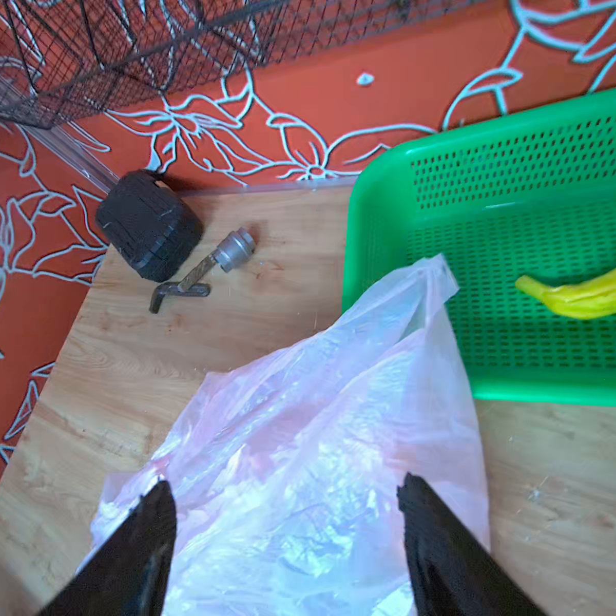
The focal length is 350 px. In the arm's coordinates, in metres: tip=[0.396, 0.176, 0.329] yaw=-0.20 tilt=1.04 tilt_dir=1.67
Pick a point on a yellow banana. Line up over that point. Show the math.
Yellow banana: pixel (608, 278)
Going straight down, the gripper lands at: (428, 497)
Gap right in the picture ≈ 0.191 m
Gap up in the picture ≈ 0.159 m
Picture right, in the arm's axes = (cos(yaw), sin(yaw)) = (cos(-0.20), sin(-0.20)) = (0.980, -0.199)
Picture up, in the arm's axes = (-sin(yaw), cos(yaw)) = (0.199, 0.980)
Move = gap right × picture right + gap up × picture up = 0.191 × (0.980, -0.199) + 0.159 × (0.199, 0.980) = (0.219, 0.118) m
New position = tip + move = (0.396, 0.176) + (0.219, 0.118) = (0.615, 0.294) m
Distance to move = √(0.219² + 0.118²) = 0.249 m
Already lined up (within 0.02 m)? 0.249 ≥ 0.02, so no
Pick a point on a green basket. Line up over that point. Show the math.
Green basket: pixel (555, 160)
Going straight down, the gripper lands at: (428, 497)
Gap right in the picture ≈ 0.190 m
Gap up in the picture ≈ 0.285 m
Picture right, in the arm's axes = (cos(yaw), sin(yaw)) = (cos(-0.20), sin(-0.20)) = (0.980, -0.199)
Picture up, in the arm's axes = (-sin(yaw), cos(yaw)) = (0.199, 0.980)
Move = gap right × picture right + gap up × picture up = 0.190 × (0.980, -0.199) + 0.285 × (0.199, 0.980) = (0.243, 0.241) m
New position = tip + move = (0.396, 0.176) + (0.243, 0.241) = (0.639, 0.417) m
Distance to move = √(0.243² + 0.241²) = 0.342 m
Already lined up (within 0.02 m)? 0.342 ≥ 0.02, so no
